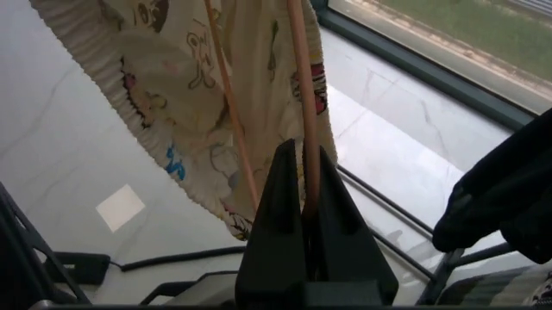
So how far away from us is the surface at (37,174) in this picture? Answer in a sentence.
Answer: The surface at (37,174) lies at roughly 102.8 cm from the camera.
Can you measure the surface at (456,227) to the surface at (324,34)? Answer in a sentence.
Answer: distance from the surface at (456,227) to the surface at (324,34) is roughly 98.5 cm
Say the depth of the surface at (456,227). Answer in a sentence.
Answer: In camera coordinates, the surface at (456,227) has a depth of 56.6 cm.
Which object, the surface at (31,30) or the surface at (116,216), has more distance to the camera? Answer in a sentence.
Answer: Ranking the surface at (31,30) and the surface at (116,216) by depth, the farther comes out as the surface at (31,30).
